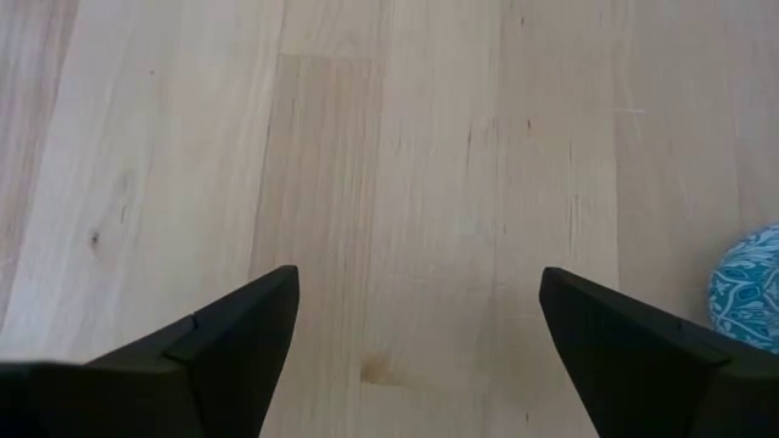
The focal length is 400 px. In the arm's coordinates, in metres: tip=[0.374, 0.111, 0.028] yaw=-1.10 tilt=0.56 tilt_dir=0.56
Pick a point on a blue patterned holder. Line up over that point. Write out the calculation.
Blue patterned holder: pixel (745, 278)
Going straight down, the gripper lands at: (421, 287)
Offset right in the picture ≈ 0.106 m
Offset up in the picture ≈ 0.002 m
Picture right, in the arm's axes = (cos(yaw), sin(yaw)) = (cos(-1.10), sin(-1.10)) = (0.454, -0.891)
Picture up, in the arm's axes = (-sin(yaw), cos(yaw)) = (0.891, 0.454)
Move = offset right × picture right + offset up × picture up = 0.106 × (0.454, -0.891) + 0.002 × (0.891, 0.454) = (0.050, -0.094) m
Target = tip + move = (0.374, 0.111) + (0.050, -0.094) = (0.424, 0.017) m
Length of the move = √(0.050² + (-0.094)²) = 0.106 m
Lined up before the move (within 0.02 m)? 0.106 ≥ 0.02, so no
